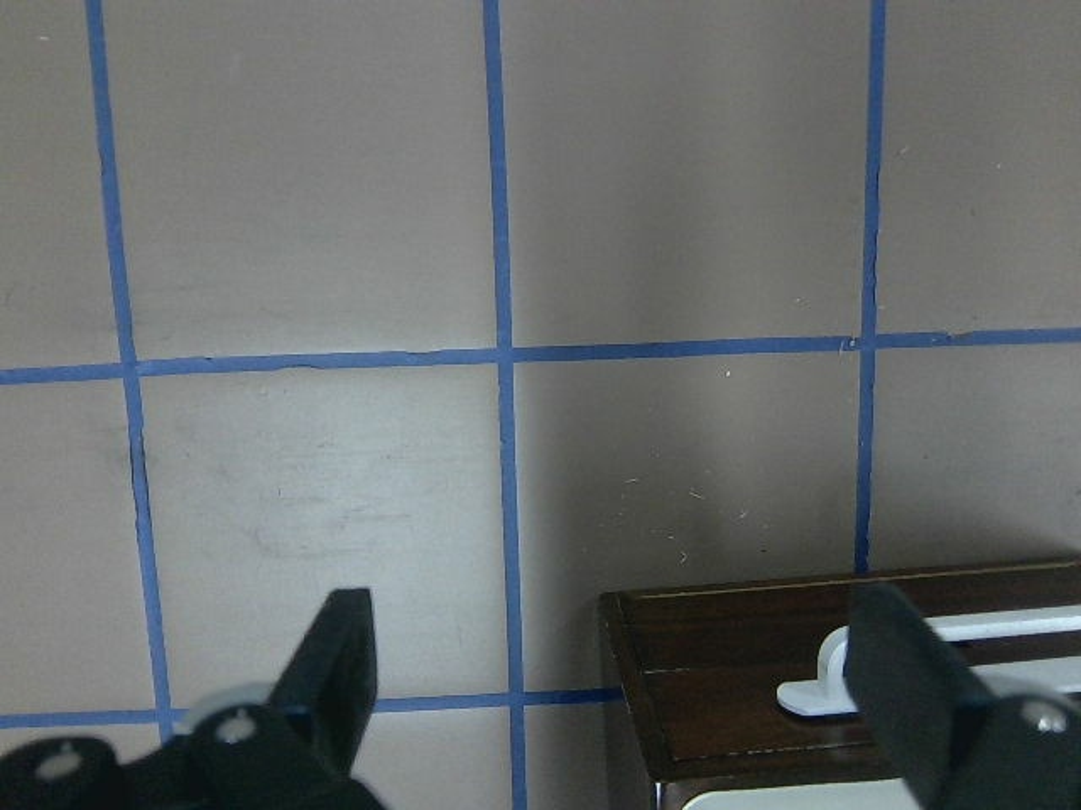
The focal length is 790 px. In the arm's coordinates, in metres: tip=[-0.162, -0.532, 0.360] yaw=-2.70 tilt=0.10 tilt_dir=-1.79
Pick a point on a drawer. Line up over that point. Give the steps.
Drawer: at (728, 650)
Where the gripper would land: (550, 393)
Gap right in the picture ≈ 0.097 m
Gap up in the picture ≈ -0.141 m
Picture right, in the arm's axes = (cos(yaw), sin(yaw)) = (cos(-2.70), sin(-2.70)) = (-0.904, -0.427)
Picture up, in the arm's axes = (-sin(yaw), cos(yaw)) = (0.427, -0.904)
Move = gap right · picture right + gap up · picture up = 0.097 · (-0.904, -0.427) + (-0.141) · (0.427, -0.904) = (-0.148, 0.086) m
Goal = tip + move = (-0.162, -0.532) + (-0.148, 0.086) = (-0.310, -0.446) m
Length of the move = √((-0.148)² + 0.086²) = 0.171 m
Lined up already (within 0.02 m)? 0.171 ≥ 0.02, so no
